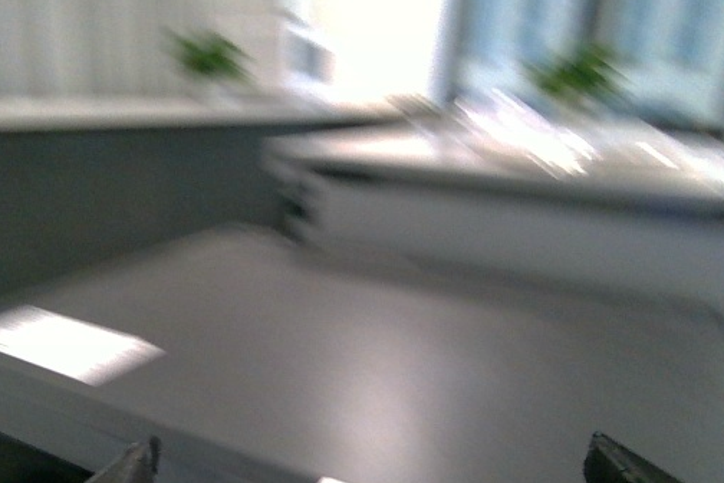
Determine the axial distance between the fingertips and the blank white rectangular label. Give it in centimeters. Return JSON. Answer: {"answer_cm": 30.2}
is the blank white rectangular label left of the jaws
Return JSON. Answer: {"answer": true}
